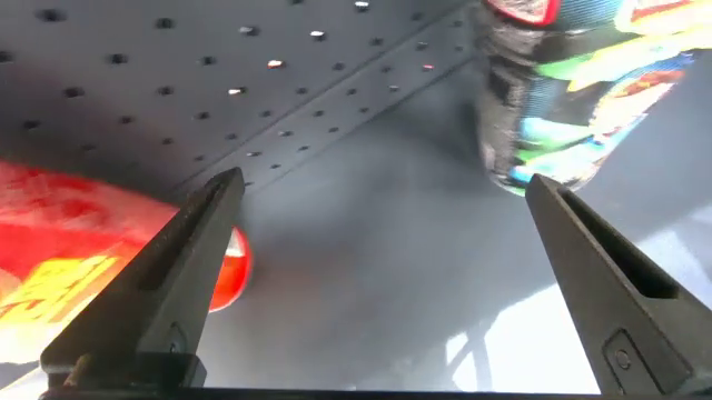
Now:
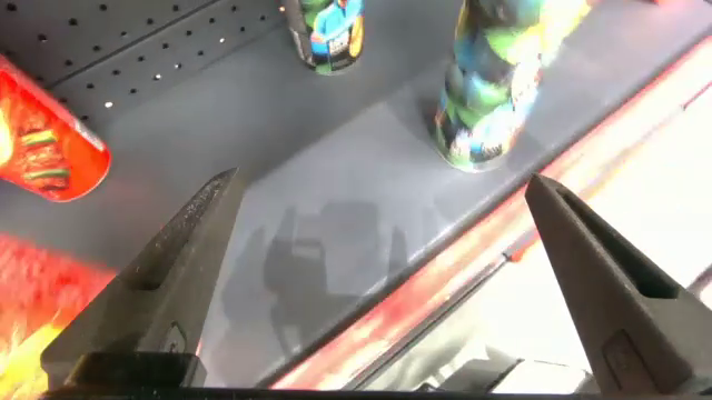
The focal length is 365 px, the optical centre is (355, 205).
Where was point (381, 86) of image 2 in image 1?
[667, 191]
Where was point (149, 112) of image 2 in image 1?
[295, 194]
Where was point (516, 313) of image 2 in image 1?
out of view
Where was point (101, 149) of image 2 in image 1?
[241, 254]
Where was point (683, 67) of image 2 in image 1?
out of view
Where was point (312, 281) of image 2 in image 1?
out of view
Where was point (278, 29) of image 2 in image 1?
[479, 59]
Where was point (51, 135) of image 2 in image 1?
hidden
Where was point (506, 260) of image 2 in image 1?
out of view
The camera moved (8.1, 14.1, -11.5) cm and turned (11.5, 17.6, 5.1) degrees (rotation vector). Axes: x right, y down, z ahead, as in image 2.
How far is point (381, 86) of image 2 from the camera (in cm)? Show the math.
In image 1: (667, 191)
Lens distortion: small
With the camera's turn undone = (667, 191) rotated by (-11.5, -17.6, -5.1) degrees = (511, 243)
Parallax in y = 243 − 86 = 157 px
Pixels from centre = 243 − 205 = 38 px
Depth = (focal length × move down − pixels from centre × move ahead) ÷ parallax = (365 × 14.1 − 38 × (-11.5)) ÷ 157 = (5146.5 − (-437)) ÷ 157 = 5583.5 ÷ 157 = 35.6 cm
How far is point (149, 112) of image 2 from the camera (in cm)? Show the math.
In image 1: (295, 194)
Lens distortion: small
With the camera's turn undone = (295, 194) rotated by (-11.5, -17.6, -5.1) degrees = (170, 283)
Parallax in y = 283 − 112 = 171 px
Pixels from centre = 283 − 205 = 78 px
Depth = (focal length × move down − pixels from centre × move ahead) ÷ parallax = (365 × 14.1 − 78 × (-11.5)) ÷ 171 = (5146.5 − (-897)) ÷ 171 = 6043.5 ÷ 171 = 35.3 cm
